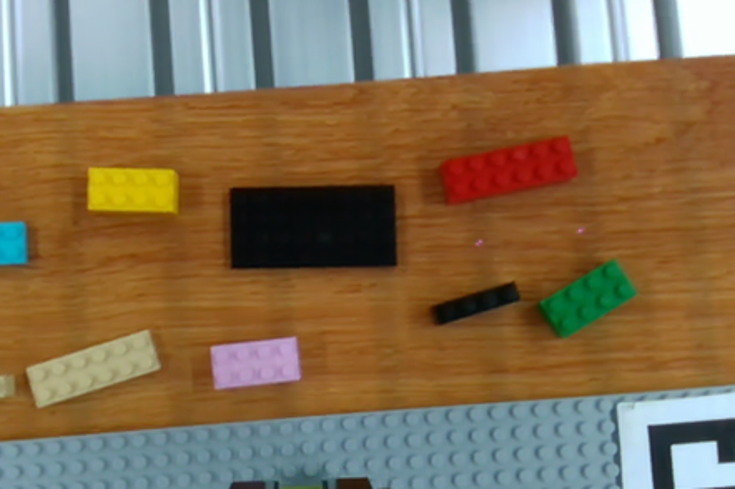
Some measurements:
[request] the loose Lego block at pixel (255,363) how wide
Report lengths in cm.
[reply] 1.6 centimetres.
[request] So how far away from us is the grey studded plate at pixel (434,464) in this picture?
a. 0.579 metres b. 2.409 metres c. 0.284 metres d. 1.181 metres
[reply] c. 0.284 metres
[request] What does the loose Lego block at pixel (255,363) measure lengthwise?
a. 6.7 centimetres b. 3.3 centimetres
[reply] b. 3.3 centimetres
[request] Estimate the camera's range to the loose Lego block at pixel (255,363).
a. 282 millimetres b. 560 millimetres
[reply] a. 282 millimetres
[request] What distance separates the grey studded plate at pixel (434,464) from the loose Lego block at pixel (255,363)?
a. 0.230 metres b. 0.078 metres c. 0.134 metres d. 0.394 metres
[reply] b. 0.078 metres
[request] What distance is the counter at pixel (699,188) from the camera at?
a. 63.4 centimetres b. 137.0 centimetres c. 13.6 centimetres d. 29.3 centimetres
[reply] d. 29.3 centimetres
